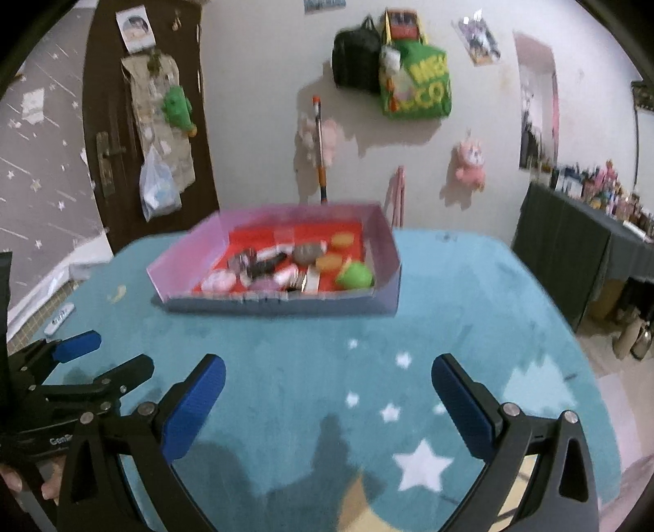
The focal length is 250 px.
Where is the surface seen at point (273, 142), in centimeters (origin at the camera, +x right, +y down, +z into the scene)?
(-29.0, -74.9, 116.0)

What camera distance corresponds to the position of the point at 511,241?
1208 millimetres

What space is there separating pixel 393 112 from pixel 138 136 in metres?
1.10

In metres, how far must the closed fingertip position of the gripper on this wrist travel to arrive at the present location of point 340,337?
0.13

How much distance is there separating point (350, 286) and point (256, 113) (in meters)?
1.26

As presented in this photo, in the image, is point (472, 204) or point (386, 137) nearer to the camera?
point (386, 137)

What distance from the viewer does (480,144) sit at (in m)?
0.95

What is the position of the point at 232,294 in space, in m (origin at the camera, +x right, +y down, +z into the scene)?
(-0.133, 0.014, 0.333)

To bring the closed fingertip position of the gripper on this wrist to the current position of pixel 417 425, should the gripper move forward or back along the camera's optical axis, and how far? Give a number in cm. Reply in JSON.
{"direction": "forward", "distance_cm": 3.8}

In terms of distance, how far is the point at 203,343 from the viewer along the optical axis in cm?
25.7

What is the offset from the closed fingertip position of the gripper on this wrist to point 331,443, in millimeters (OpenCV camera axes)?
(1, 85, 34)

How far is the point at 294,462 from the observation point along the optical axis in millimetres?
151

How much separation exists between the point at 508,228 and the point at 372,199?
843 mm

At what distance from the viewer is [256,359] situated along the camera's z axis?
239 millimetres

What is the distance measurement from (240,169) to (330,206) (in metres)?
1.11

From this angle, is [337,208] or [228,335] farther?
[337,208]

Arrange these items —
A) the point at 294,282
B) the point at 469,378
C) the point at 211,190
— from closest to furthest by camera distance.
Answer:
the point at 469,378 < the point at 294,282 < the point at 211,190

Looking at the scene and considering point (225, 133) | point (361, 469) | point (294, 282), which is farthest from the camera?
point (225, 133)

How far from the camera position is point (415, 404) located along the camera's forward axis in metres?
0.18

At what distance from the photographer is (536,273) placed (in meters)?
0.98

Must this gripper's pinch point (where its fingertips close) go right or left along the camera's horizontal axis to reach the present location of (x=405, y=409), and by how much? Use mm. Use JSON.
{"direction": "right", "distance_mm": 63}

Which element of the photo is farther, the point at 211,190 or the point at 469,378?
the point at 211,190

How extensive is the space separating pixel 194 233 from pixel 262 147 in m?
1.04

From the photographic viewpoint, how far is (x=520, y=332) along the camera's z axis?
0.746 feet

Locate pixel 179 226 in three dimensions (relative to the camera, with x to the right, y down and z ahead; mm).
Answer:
(-750, -290, 1083)

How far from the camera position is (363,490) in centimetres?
12.8

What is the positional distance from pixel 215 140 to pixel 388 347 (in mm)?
1482
